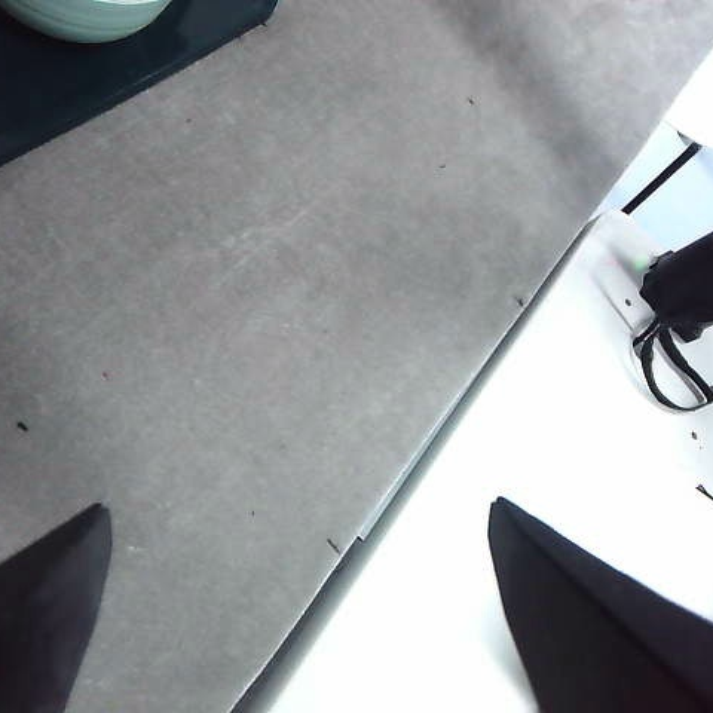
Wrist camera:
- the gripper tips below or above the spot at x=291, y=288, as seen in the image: Below
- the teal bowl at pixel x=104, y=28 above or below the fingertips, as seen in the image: Above
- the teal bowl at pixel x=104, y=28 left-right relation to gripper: Left
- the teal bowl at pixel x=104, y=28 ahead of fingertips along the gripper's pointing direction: 26.0 centimetres
